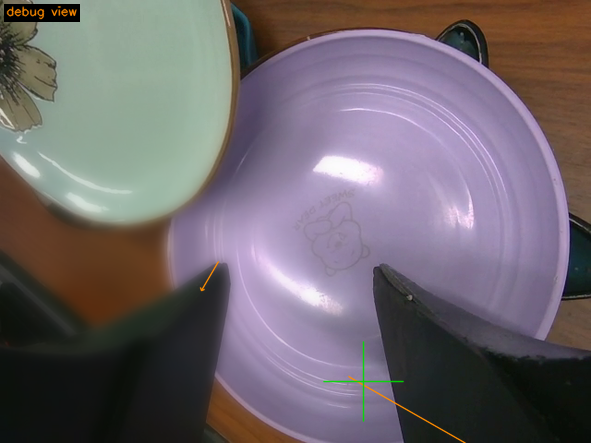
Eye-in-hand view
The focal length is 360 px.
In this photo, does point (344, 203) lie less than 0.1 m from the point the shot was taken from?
no

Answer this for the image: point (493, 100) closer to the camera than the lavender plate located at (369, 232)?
yes

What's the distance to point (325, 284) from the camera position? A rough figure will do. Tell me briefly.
Roughly 0.20 m from the viewpoint.

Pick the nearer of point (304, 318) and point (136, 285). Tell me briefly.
The nearer one is point (304, 318).

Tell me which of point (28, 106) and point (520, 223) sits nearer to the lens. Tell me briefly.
Looks like point (520, 223).

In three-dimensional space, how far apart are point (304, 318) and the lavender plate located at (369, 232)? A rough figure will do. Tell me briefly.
0.06 m or so.

